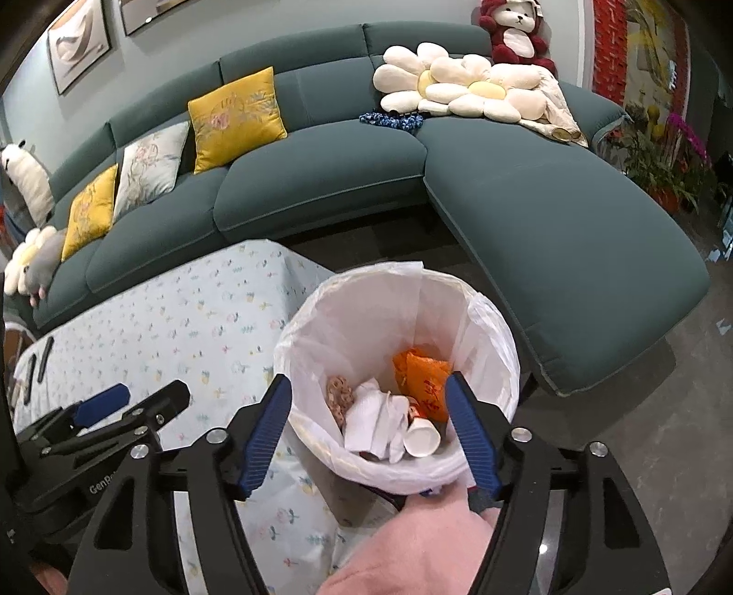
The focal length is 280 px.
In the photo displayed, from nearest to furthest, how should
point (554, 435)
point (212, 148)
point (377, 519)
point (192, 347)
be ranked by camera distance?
point (377, 519), point (192, 347), point (554, 435), point (212, 148)

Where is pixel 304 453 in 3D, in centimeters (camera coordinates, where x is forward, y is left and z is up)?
(25.5, 6.3, -15.8)

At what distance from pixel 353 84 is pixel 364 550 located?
1.47 metres

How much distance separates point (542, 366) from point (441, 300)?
23.4 cm

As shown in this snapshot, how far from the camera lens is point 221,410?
28.9 cm

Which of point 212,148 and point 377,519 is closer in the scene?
point 377,519

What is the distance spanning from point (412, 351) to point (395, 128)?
0.82 meters

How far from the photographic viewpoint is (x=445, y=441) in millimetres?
368

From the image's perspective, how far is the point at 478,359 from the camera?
0.32 metres

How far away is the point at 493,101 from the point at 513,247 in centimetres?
82.6

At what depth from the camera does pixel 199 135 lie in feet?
3.03

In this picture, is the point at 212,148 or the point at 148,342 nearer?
the point at 148,342

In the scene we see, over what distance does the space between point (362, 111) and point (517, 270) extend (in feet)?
3.39

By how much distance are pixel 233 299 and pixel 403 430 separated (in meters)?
0.32

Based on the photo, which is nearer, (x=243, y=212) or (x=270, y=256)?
(x=270, y=256)

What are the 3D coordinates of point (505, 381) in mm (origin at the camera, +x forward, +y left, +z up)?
(249, -137, -82)

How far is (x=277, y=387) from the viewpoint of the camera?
0.11 meters

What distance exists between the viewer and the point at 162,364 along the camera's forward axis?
0.34 m

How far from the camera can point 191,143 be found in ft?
3.23

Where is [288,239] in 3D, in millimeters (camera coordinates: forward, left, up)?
(1110, 314, 234)

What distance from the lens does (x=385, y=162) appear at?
2.633 feet

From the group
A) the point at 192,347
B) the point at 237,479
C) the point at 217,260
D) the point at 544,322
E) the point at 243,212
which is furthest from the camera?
the point at 243,212

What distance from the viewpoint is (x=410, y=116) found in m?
0.96
